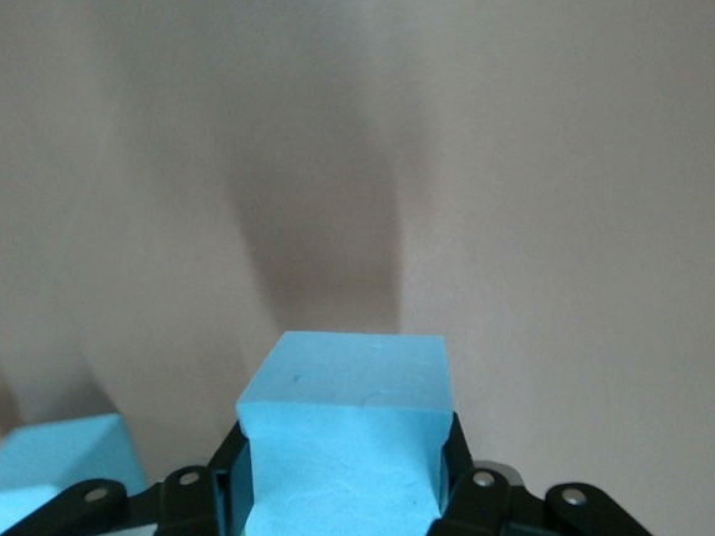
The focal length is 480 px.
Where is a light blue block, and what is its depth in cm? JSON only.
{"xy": [346, 413], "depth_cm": 13.1}
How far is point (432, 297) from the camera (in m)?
0.251
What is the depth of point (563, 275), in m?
0.249
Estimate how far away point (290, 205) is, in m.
0.238
